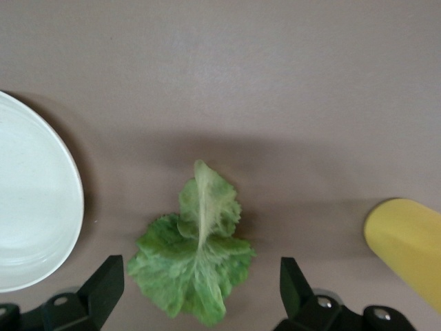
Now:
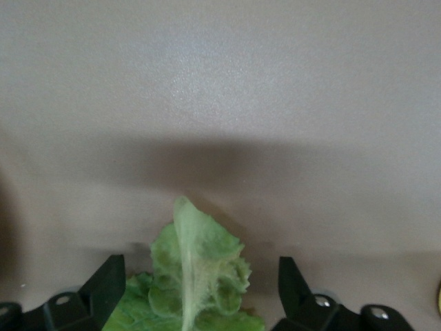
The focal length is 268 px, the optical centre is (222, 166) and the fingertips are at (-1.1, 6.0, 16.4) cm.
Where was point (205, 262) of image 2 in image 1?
[212, 200]
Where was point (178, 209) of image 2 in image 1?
[197, 167]
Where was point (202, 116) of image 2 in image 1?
[210, 111]
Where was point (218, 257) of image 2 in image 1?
[220, 197]
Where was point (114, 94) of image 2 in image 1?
[154, 98]
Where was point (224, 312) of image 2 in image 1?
[225, 234]
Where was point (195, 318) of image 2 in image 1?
[206, 238]
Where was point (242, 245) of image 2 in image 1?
[235, 191]
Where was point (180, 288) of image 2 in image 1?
[197, 219]
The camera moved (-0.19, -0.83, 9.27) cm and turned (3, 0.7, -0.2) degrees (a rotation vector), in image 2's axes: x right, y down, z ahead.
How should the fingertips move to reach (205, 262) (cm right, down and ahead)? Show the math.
Match in image 1: (212, 200)
Lens distortion: small
With the camera's turn undone = (212, 200) rotated by (-3, -0.7, 0.2) degrees = (208, 214)
Disparity in y = 214 - 262 = -48 px
Pixels from centre = 214 - 166 = 48 px
Depth = (focal length · move down - pixels from centre · move ahead) / disparity = (268 · (-0.83) - 48 · 9.27) / (-48) = (-222.44 - 444.96) / (-48) = -667.4 / (-48) = 13.9 cm
Right of the camera = (x - centre x) · depth / focal length = (205 - 222) · 13.9 / 268 = -0.9 cm
Down from the camera = (y - centre y) · depth / focal length = (262 - 166) · 13.9 / 268 = 5.0 cm
From the fingertips = (right, down, depth) - fingertips = (-0.9, 5.0, 13.9) - (-1.1, 6.0, 16.4) = (0.2, -1.0, -2.5) cm
Between the fingers? maybe
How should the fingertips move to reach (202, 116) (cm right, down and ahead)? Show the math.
Match in image 1: (210, 111)
Lens distortion: small
With the camera's turn undone = (210, 111) rotated by (-3, -0.7, 0.2) degrees = (207, 125)
Disparity in y = 125 - 116 = 9 px, too small to triangulate
Estimated depth ≈ 15.7 cm
Right of the camera = (x - centre x) · depth / focal length = (202 - 222) · 15.7 / 268 = -1.2 cm
Down from the camera = (y - centre y) · depth / focal length = (116 - 166) · 15.7 / 268 = -2.9 cm
From the fingertips = (right, down, depth) - fingertips = (-1.2, -2.9, 15.7) - (-1.1, 6.0, 16.4) = (-0.1, -8.9, -0.7) cm
Between the fingers? no
